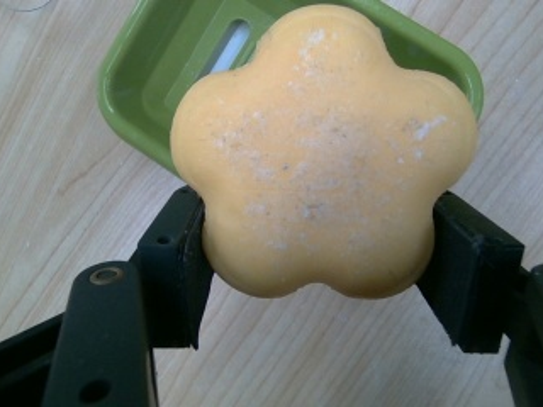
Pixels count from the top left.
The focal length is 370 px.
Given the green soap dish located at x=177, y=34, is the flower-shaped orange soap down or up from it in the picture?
down
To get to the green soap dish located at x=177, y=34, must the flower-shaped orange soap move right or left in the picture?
left
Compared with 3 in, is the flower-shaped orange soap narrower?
yes
